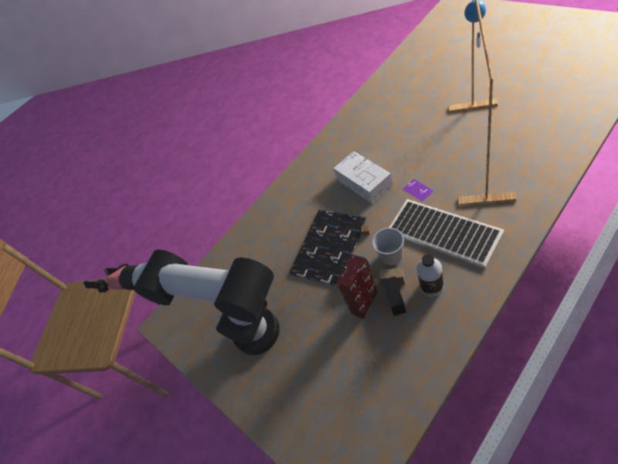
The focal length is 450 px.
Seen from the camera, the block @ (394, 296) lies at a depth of 1.18 m.
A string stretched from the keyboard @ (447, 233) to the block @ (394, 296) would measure 0.26 m.
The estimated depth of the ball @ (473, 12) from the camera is 1.21 m.
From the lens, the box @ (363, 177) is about 1.44 m away.
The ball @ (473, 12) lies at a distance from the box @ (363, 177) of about 0.55 m.
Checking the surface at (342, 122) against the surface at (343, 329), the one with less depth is the surface at (343, 329).
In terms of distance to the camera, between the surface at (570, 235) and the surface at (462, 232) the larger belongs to the surface at (570, 235).
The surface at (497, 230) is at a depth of 1.25 m.
